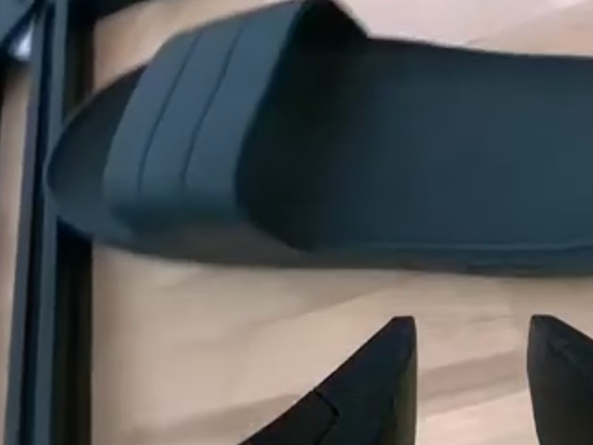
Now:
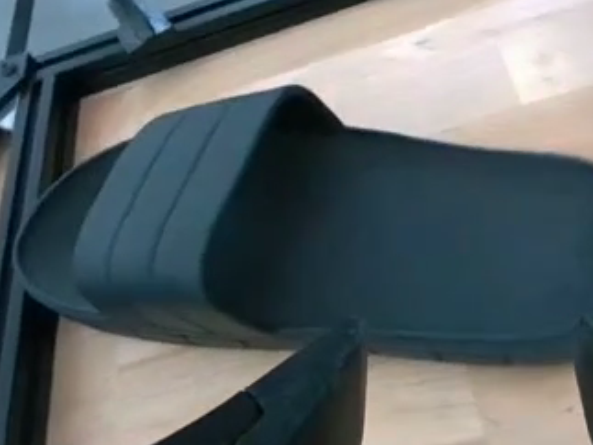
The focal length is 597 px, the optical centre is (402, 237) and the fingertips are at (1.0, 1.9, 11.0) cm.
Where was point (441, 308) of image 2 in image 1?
[479, 220]
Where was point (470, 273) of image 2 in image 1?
[509, 184]
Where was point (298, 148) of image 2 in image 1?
[324, 61]
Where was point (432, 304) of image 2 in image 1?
[470, 216]
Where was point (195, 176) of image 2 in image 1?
[220, 94]
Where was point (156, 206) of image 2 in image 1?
[182, 129]
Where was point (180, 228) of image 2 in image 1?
[209, 150]
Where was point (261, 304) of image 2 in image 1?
[296, 223]
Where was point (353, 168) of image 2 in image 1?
[383, 80]
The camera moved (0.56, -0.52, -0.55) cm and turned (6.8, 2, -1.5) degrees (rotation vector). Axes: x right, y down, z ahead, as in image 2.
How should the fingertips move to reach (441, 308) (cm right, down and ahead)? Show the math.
In image 1: (479, 220)
Lens distortion: small
With the camera's turn undone = (479, 220) rotated by (-6.8, -2, 1.5) degrees = (458, 293)
Disparity in x = 458 - 441 = 17 px
Pixels from centre = 458 - 402 = 56 px
Depth = (focal length * move right - pixels from centre * move ahead) / disparity = (597 * 0.56 - 56 * (-0.55)) / 17 = (334.32 - (-30.8)) / 17 = 365.12 / 17 = 21.5 cm
Right of the camera = (x - centre x) * depth / focal length = (441 - 402) * 21.5 / 597 = 1.4 cm
Down from the camera = (y - centre y) * depth / focal length = (308 - 237) * 21.5 / 597 = 2.6 cm
From the fingertips = (right, down, depth) - fingertips = (1.4, 2.6, 21.5) - (1.0, 1.9, 11.0) = (0.4, 0.7, 10.5) cm
Between the fingers? no
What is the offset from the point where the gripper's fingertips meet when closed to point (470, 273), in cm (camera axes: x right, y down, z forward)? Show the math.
In image 1: (509, 184)
Lens distortion: small
With the camera's turn undone = (509, 184) rotated by (-6.8, -2, 1.5) degrees = (488, 258)
Disparity in x = 488 - 470 = 18 px
Pixels from centre = 488 - 402 = 86 px
Depth = (focal length * move right - pixels from centre * move ahead) / disparity = (597 * 0.56 - 86 * (-0.55)) / 18 = (334.32 - (-47.3)) / 18 = 381.62 / 18 = 21.2 cm
Right of the camera = (x - centre x) * depth / focal length = (470 - 402) * 21.2 / 597 = 2.4 cm
Down from the camera = (y - centre y) * depth / focal length = (273 - 237) * 21.2 / 597 = 1.3 cm
From the fingertips = (right, down, depth) - fingertips = (2.4, 1.3, 21.2) - (1.0, 1.9, 11.0) = (1.4, -0.6, 10.2) cm
Between the fingers? no
